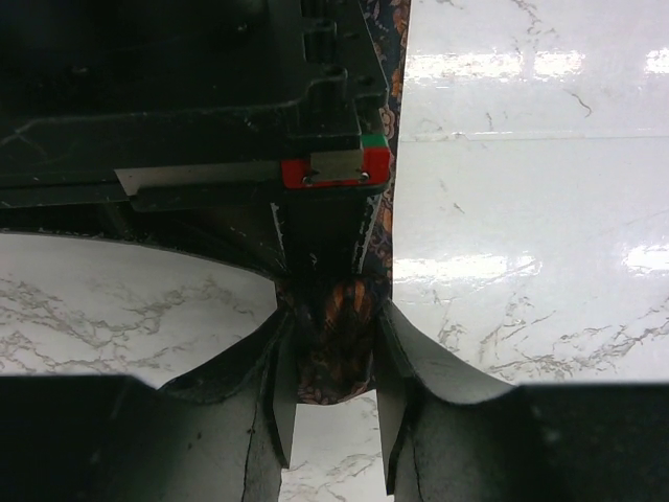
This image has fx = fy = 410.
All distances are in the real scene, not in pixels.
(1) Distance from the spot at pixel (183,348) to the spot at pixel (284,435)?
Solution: Around 9.3 centimeters.
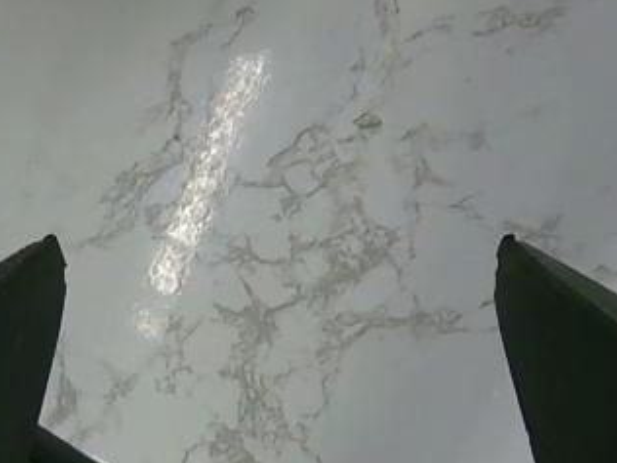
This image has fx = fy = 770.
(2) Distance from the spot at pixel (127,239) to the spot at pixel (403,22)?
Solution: Around 17.7 centimeters.
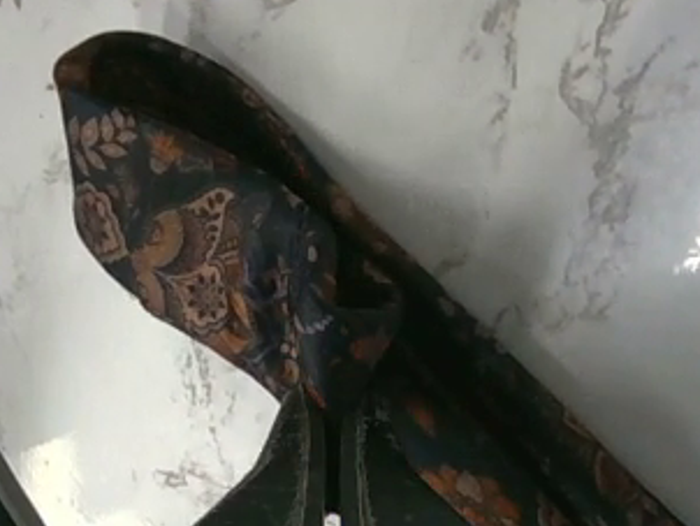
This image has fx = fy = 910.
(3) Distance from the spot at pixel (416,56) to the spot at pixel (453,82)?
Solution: Around 0.9 centimeters.
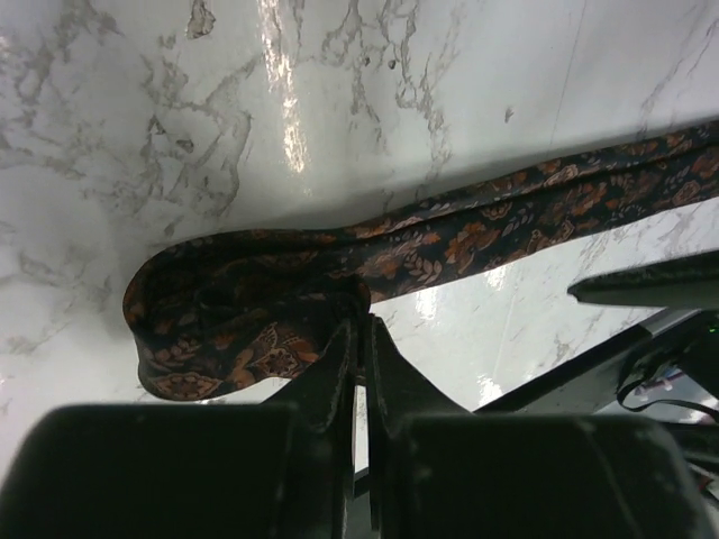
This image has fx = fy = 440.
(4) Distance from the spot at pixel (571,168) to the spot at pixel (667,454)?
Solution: Around 18.9 centimeters.
